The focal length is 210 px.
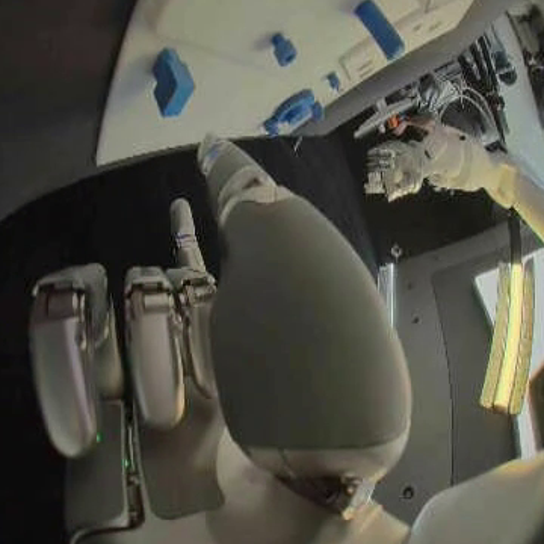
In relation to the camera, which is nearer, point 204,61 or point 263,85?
point 204,61

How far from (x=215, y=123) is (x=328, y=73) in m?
0.159

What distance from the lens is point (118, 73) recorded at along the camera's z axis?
0.210ft

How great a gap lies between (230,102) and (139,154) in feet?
0.310

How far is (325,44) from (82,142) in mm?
208

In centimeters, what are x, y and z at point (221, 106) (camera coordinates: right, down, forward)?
(-4.3, -12.3, 16.1)

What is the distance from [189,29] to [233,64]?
6.1cm

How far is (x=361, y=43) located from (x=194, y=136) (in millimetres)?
209

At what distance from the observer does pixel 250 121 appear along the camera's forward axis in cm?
23.6

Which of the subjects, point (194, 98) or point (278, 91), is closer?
point (194, 98)

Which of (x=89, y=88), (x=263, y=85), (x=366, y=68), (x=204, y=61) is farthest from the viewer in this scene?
(x=366, y=68)

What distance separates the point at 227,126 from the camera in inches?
8.34

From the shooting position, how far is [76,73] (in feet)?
0.156

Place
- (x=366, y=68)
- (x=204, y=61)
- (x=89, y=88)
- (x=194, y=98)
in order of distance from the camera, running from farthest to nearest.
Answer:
1. (x=366, y=68)
2. (x=194, y=98)
3. (x=204, y=61)
4. (x=89, y=88)

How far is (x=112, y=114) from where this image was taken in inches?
3.33

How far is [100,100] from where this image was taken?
0.240ft

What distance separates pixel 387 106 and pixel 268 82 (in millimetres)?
1691

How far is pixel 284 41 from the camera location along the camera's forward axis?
9.0 cm

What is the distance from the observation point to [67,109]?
5.9 cm

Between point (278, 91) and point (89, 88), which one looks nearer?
point (89, 88)

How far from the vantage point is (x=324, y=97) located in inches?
11.68

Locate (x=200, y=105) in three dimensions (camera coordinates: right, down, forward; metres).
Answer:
(-0.056, -0.110, 0.138)

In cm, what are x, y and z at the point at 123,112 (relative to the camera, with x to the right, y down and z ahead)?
(-9.2, -8.1, 9.0)
